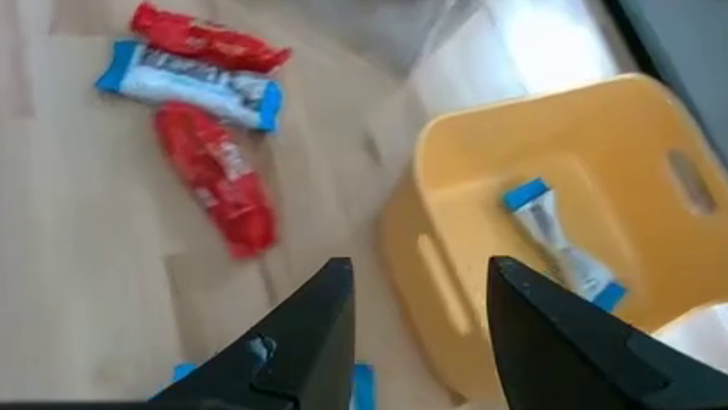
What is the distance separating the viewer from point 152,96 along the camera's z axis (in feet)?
0.96

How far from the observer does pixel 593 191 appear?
38.6 cm

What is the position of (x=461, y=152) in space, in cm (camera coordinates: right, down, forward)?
(5.3, -2.9, 30.8)

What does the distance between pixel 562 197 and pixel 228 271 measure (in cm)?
22.4

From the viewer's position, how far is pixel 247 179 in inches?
11.29

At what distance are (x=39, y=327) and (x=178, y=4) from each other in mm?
192

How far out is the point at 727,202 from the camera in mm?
327

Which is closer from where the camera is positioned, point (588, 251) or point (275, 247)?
point (275, 247)

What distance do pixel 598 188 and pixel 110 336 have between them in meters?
0.31

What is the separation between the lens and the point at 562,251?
1.103 feet

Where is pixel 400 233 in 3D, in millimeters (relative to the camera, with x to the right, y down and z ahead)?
(18, 14, 278)

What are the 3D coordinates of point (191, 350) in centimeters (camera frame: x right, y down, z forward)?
(-7.7, 6.5, 25.9)

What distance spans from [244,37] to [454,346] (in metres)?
0.20

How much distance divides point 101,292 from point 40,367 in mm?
37

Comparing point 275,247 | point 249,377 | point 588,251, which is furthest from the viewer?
point 588,251

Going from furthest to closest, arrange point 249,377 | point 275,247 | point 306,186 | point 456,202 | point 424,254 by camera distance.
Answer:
point 456,202 > point 306,186 > point 275,247 > point 424,254 > point 249,377

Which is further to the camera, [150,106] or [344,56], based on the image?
[344,56]

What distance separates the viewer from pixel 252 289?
280 millimetres

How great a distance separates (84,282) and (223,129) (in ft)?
0.32

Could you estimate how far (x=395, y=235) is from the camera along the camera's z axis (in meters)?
0.29

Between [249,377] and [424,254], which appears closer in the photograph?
[249,377]

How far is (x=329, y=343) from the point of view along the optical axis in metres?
0.07

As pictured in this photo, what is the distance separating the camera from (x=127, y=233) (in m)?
0.27
